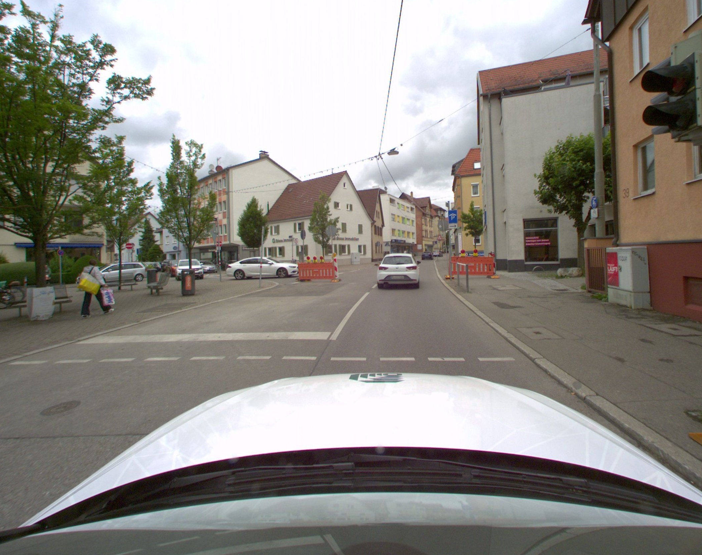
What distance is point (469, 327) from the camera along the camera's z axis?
631 cm

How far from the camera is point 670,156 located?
19.0 ft

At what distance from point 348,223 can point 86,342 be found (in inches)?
1275

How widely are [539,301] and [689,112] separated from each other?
6.77 meters

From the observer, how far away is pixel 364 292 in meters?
11.9

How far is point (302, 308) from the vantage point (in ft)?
29.4

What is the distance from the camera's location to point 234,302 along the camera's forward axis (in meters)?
10.9

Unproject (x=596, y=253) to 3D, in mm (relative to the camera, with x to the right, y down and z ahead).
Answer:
(7730, -731, 9612)

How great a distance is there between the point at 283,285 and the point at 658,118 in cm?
1486

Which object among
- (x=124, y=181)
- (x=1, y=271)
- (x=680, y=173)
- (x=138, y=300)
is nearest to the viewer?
(x=680, y=173)

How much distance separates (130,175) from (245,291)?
5.83 m

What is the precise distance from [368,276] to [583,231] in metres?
12.3

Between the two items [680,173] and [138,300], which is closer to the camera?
[680,173]

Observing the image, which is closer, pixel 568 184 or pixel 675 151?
pixel 675 151

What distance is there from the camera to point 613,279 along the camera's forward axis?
760 centimetres

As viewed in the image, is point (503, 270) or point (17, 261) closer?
point (503, 270)

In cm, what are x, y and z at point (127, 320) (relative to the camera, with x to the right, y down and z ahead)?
(-549, 101, 848)

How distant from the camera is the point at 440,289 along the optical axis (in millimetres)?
12536

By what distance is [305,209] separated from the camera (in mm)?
35811

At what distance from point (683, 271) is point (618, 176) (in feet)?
10.6

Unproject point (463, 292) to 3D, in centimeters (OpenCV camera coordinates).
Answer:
(383, 50, 1073)

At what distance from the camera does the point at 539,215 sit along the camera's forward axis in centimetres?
1749

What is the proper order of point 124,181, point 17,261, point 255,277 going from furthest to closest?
1. point 17,261
2. point 255,277
3. point 124,181
